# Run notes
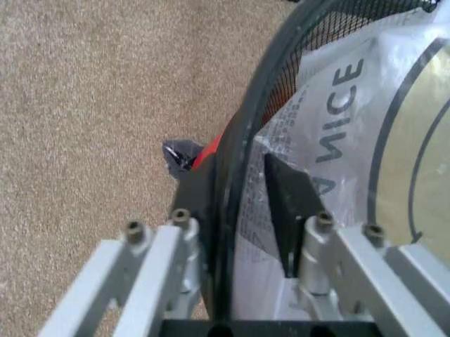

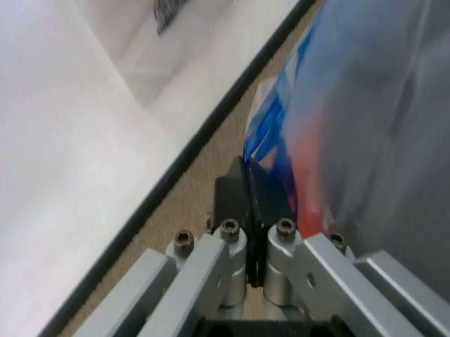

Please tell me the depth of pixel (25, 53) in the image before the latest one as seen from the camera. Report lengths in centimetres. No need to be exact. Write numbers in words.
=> thirty-two centimetres
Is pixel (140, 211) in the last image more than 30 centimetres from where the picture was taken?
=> yes
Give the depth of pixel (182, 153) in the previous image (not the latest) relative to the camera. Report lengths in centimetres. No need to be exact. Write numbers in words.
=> thirty-five centimetres
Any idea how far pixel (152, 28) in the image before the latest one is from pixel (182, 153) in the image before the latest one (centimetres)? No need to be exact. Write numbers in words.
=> sixteen centimetres
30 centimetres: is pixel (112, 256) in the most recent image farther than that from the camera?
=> yes
